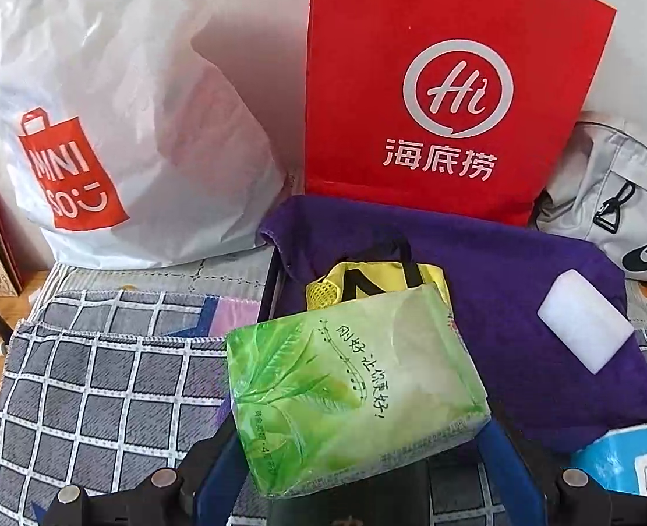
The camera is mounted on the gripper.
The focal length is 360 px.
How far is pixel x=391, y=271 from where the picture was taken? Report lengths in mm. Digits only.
269
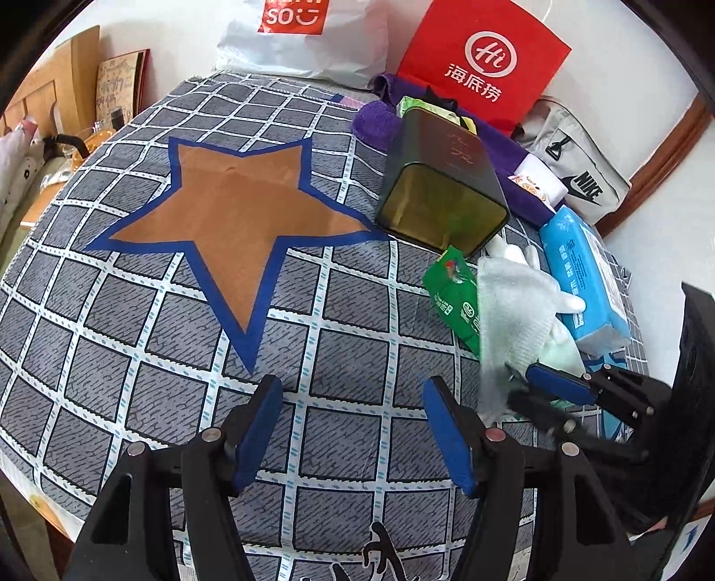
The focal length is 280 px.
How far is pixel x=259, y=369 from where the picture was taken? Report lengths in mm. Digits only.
121
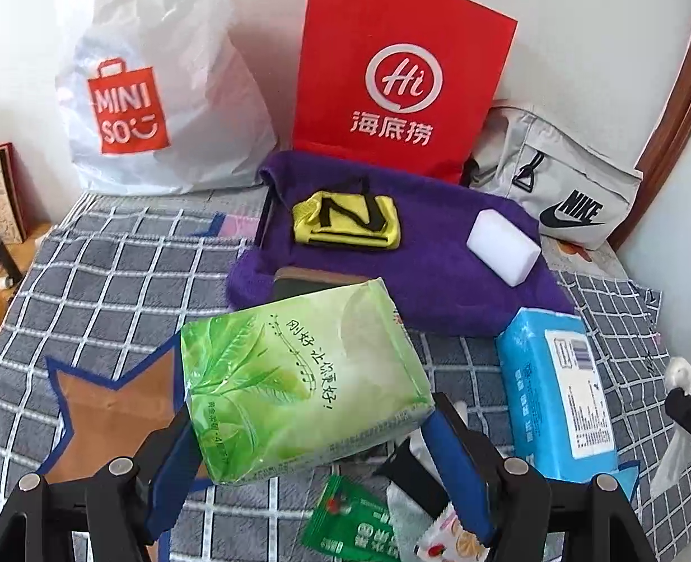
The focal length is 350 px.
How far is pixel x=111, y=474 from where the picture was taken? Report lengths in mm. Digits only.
59
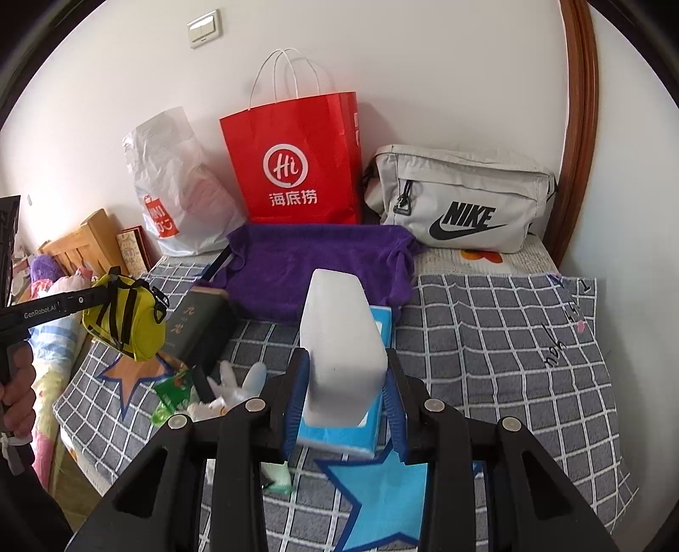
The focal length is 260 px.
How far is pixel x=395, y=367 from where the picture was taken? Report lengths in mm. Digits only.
100
